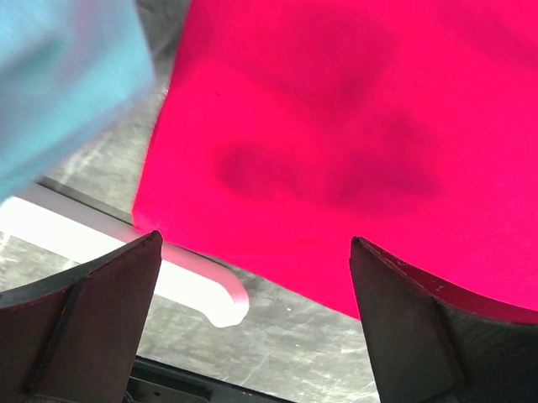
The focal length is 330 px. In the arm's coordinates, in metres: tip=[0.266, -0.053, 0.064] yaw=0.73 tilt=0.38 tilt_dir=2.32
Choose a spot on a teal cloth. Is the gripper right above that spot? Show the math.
Teal cloth: pixel (77, 69)
Where the gripper would land: (259, 188)
Offset right in the image ≈ -0.051 m
Offset up in the image ≈ 0.075 m
Image right, in the arm's axes = (cos(yaw), sin(yaw)) = (cos(0.73), sin(0.73)) = (0.745, 0.667)
Image up, in the arm's axes = (-sin(yaw), cos(yaw)) = (-0.667, 0.745)
Move = offset right × image right + offset up × image up = -0.051 × (0.745, 0.667) + 0.075 × (-0.667, 0.745) = (-0.088, 0.022) m
New position = tip + move = (0.266, -0.053) + (-0.088, 0.022) = (0.178, -0.031) m
Distance to move = √((-0.088)² + 0.022²) = 0.091 m
Lined up (within 0.02 m)? 0.091 ≥ 0.02, so no
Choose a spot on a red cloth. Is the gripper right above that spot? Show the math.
Red cloth: pixel (322, 122)
Where the gripper would land: (259, 188)
Offset right in the image ≈ 0.034 m
Offset up in the image ≈ 0.041 m
Image right, in the arm's axes = (cos(yaw), sin(yaw)) = (cos(0.73), sin(0.73)) = (0.745, 0.667)
Image up, in the arm's axes = (-sin(yaw), cos(yaw)) = (-0.667, 0.745)
Move = offset right × image right + offset up × image up = 0.034 × (0.745, 0.667) + 0.041 × (-0.667, 0.745) = (-0.002, 0.053) m
New position = tip + move = (0.266, -0.053) + (-0.002, 0.053) = (0.264, 0.000) m
Distance to move = √((-0.002)² + 0.053²) = 0.053 m
Lined up (within 0.02 m)? 0.053 ≥ 0.02, so no
